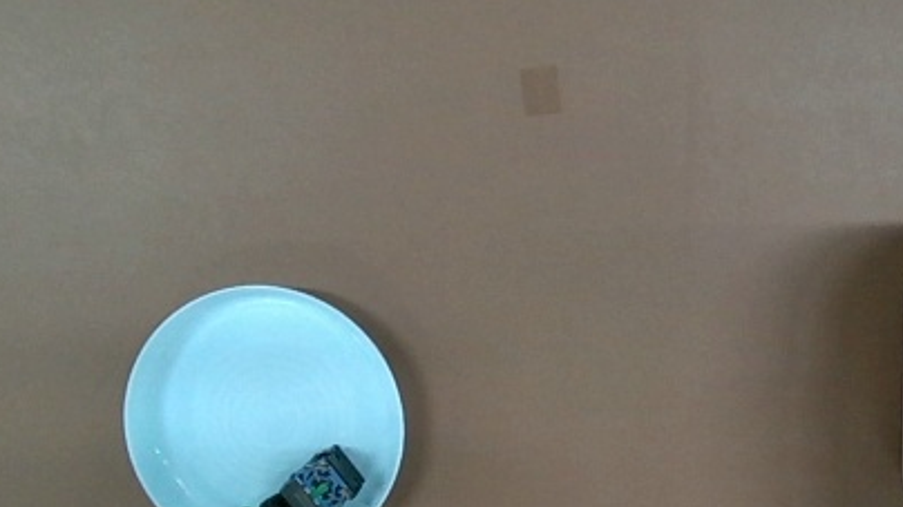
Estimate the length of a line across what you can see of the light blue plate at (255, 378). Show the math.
True size ≈ 18.6 cm
Edges: (126, 423), (403, 423)
Apparent size = 403 - 126 = 277 px
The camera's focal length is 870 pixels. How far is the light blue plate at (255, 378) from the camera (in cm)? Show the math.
Depth = focal length × true size / apparent size = 870 × 18.6 / 277 = 58.4 cm
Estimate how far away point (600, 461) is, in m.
0.575
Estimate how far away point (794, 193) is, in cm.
54.9
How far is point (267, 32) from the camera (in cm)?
55.0
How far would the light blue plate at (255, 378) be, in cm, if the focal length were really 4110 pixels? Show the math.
Depth = focal length × true size / apparent size = 4110 × 18.6 / 277 = 276.0 cm
